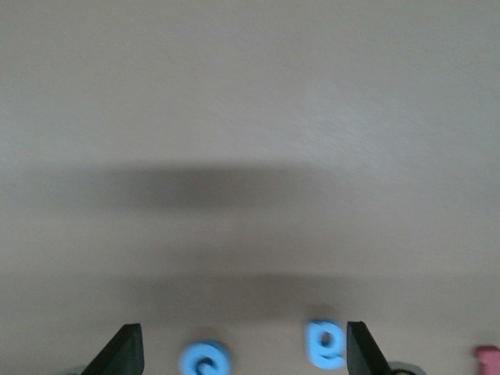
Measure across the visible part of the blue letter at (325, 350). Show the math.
Physical size ≈ 3.4 cm
Endpoints: (325, 320), (325, 369)
Apparent size = 369 − 320 = 49 px
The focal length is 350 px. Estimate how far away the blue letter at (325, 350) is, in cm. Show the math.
Distance = focal length × physical size / apparent size = 350 × 3.4 / 49 = 24.3 cm
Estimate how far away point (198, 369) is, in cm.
24.1
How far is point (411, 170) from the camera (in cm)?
22.5
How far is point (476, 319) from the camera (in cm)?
23.5
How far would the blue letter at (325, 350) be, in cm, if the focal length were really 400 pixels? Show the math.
Distance = focal length × physical size / apparent size = 400 × 3.4 / 49 = 27.8 cm
